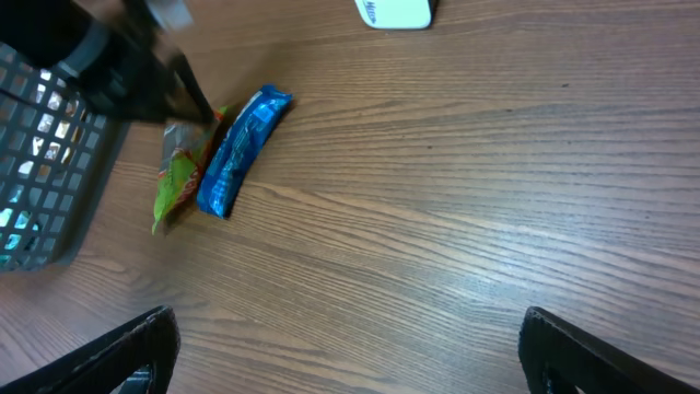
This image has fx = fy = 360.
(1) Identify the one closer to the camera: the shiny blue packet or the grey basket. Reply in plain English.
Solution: Between the shiny blue packet and the grey basket, the lens is nearest to the shiny blue packet.
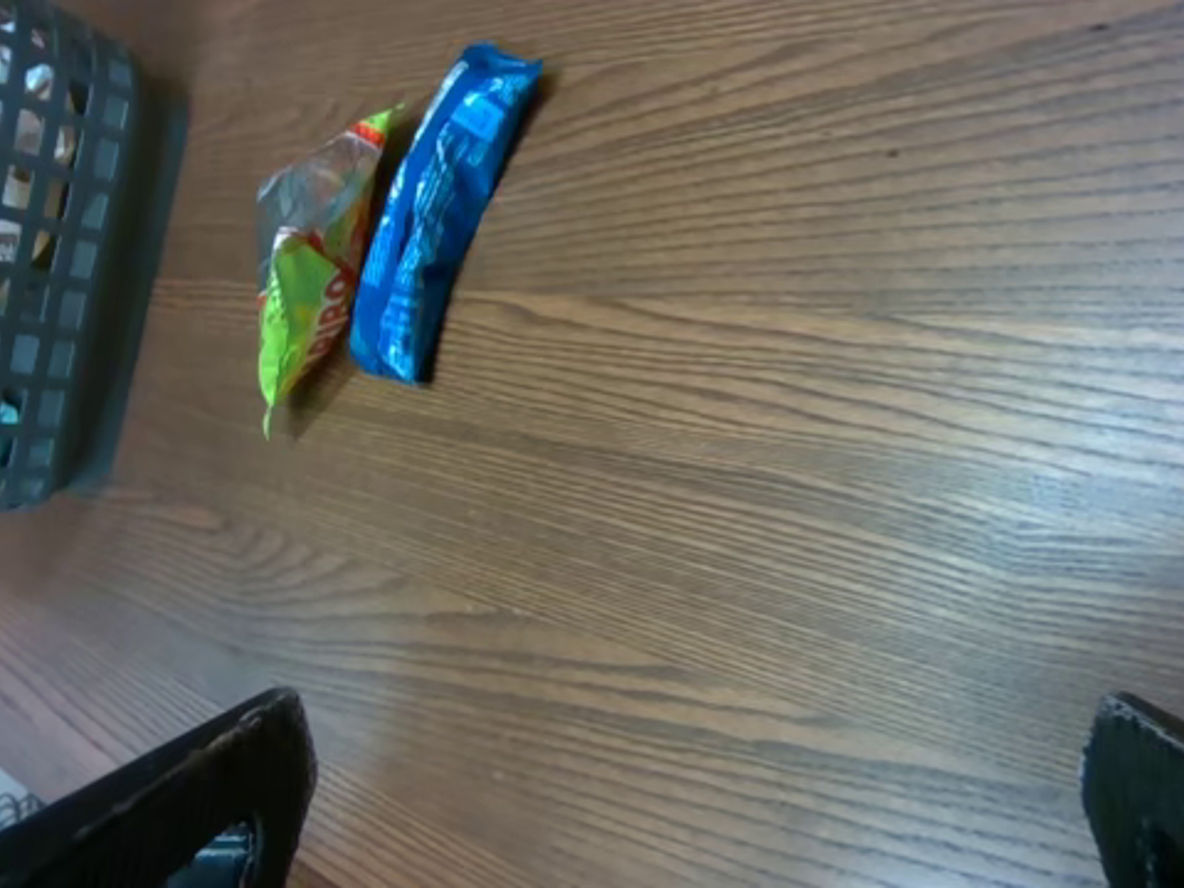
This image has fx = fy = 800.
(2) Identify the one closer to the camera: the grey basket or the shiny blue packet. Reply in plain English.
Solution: Between the grey basket and the shiny blue packet, the lens is nearest to the shiny blue packet.
